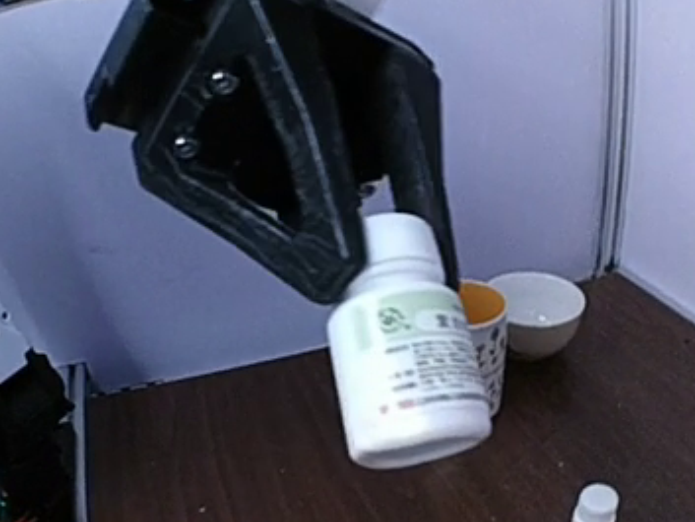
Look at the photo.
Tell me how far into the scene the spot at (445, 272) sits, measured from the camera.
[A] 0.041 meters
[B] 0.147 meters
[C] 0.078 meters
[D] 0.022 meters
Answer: B
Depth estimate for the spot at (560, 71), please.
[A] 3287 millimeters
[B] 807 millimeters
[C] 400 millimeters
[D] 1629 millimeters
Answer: B
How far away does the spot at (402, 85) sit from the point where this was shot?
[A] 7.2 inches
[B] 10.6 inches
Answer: A
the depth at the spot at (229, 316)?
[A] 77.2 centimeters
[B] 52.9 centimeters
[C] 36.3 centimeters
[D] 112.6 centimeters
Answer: A
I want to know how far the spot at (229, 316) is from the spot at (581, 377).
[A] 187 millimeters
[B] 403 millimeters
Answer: B
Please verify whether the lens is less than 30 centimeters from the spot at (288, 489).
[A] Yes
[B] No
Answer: B
